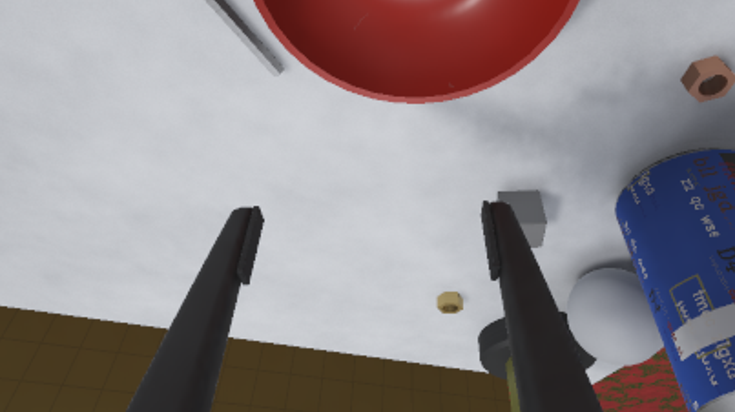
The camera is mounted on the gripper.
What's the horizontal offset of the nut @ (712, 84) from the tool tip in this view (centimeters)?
Right 14.0 centimeters

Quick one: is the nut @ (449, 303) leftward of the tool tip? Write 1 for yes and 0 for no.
0

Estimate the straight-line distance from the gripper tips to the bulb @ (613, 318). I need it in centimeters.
20.2 centimeters

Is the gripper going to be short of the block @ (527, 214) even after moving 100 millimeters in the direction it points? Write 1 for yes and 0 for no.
0

